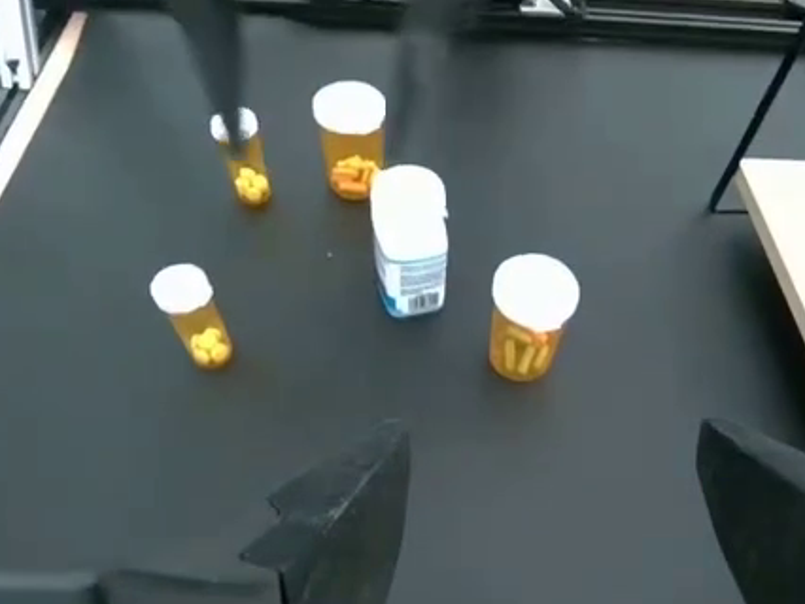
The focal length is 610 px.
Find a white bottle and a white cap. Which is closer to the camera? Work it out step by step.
White bottle: at (409, 212), depth ~ 32.3 cm
White cap: at (346, 104), depth ~ 39.5 cm
Compare the depths: 32.3 < 39.5
Closer: white bottle
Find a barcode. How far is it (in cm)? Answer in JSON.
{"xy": [422, 302], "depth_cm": 37.4}
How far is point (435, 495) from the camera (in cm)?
32.3
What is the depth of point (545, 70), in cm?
54.5
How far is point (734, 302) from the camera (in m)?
0.42
